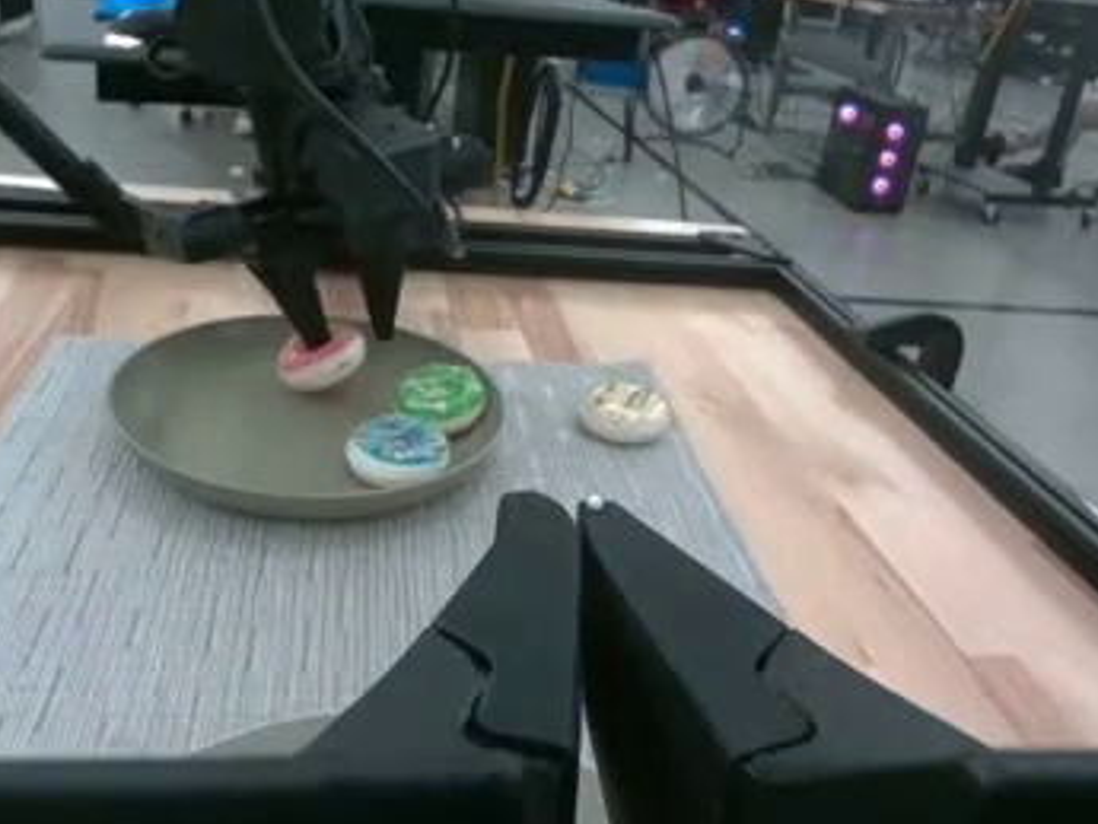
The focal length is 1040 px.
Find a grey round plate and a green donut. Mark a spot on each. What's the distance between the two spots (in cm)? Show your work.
Grey round plate: pixel (240, 437), depth ~ 51.4 cm
Green donut: pixel (440, 396), depth ~ 53.8 cm
Difference in the image plane ~ 10.1 cm
Depth difference = 53.8 - 51.4 = 2.4 cm
Total distance = sqrt(difference in the image plane**2 + depth difference**2) = sqrt(10.1**2 + 2.4**2) = 10.4 cm
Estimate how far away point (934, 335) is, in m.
0.703
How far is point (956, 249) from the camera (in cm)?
425.1
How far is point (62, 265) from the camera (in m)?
0.703
